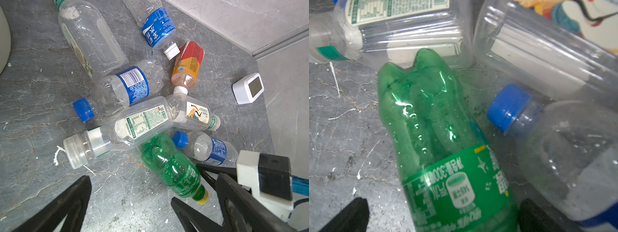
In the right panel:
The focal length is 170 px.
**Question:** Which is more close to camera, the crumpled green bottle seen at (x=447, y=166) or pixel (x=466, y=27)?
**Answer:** It looks like the crumpled green bottle seen at (x=447, y=166) is nearer.

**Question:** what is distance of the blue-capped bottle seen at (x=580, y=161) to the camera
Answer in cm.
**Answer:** The camera is 9 centimetres from the blue-capped bottle seen at (x=580, y=161).

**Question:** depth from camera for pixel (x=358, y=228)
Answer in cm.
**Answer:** 8 centimetres from the camera.

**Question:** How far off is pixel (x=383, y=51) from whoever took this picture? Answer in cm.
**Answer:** I'd say 12 centimetres.

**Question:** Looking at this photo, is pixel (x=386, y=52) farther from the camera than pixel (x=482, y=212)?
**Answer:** yep

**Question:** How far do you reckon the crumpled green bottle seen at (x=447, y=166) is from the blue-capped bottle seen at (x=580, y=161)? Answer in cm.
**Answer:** Best guess: 6 centimetres.

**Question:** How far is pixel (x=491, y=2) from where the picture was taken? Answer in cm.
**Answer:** Its depth is about 9 centimetres.

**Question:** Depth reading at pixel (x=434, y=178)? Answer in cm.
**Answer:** I'd say 8 centimetres.

